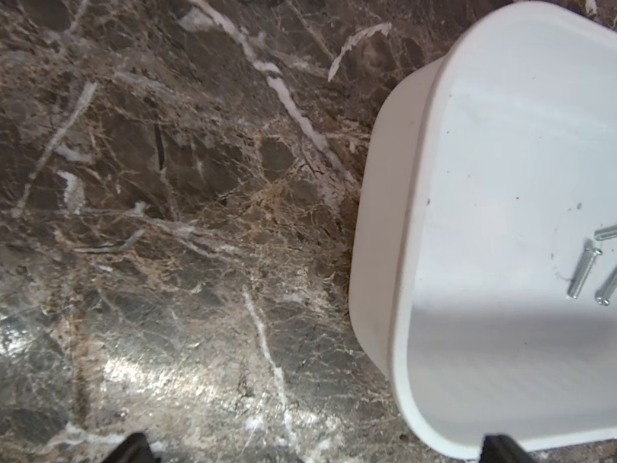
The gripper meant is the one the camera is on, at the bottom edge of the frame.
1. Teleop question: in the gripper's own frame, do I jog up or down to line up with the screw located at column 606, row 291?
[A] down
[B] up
[A] down
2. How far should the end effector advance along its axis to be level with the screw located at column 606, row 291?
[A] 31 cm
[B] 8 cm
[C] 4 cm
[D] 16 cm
[D] 16 cm
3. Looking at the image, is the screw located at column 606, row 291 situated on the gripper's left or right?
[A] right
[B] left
[A] right
